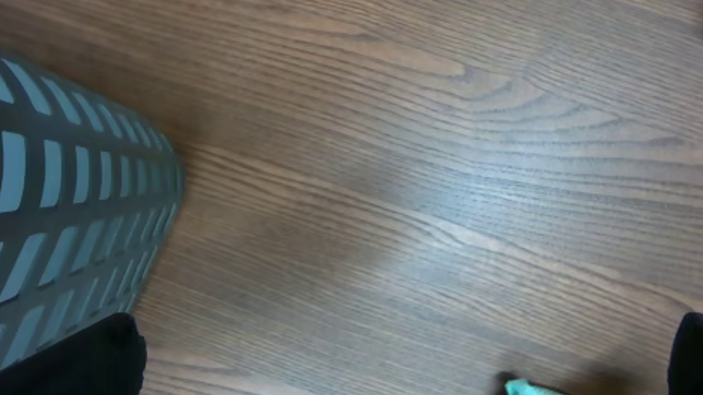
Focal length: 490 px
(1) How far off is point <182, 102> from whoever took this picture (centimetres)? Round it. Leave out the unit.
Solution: 39
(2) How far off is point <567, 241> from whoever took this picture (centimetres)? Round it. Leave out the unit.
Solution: 38
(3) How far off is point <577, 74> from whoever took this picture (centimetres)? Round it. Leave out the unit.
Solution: 37
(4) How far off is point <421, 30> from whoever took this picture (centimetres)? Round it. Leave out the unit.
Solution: 38
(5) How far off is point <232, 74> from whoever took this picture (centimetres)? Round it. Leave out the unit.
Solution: 39
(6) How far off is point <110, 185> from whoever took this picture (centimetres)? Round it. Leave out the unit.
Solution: 24
